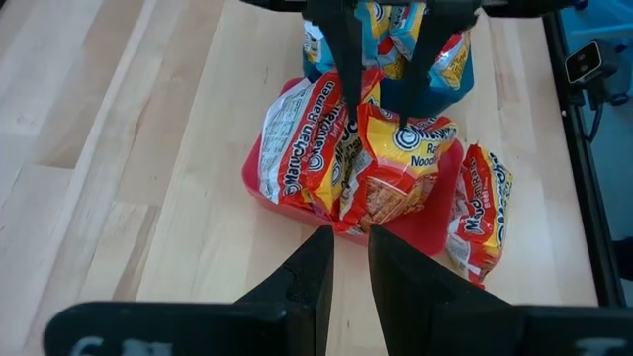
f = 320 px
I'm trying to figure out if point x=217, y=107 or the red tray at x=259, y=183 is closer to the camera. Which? red tray at x=259, y=183
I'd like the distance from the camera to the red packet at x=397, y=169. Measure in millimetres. 241
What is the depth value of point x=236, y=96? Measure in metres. 0.372
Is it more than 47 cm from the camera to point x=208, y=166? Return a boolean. False
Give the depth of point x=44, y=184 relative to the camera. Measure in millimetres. 309
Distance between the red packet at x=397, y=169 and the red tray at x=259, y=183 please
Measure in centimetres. 11.0
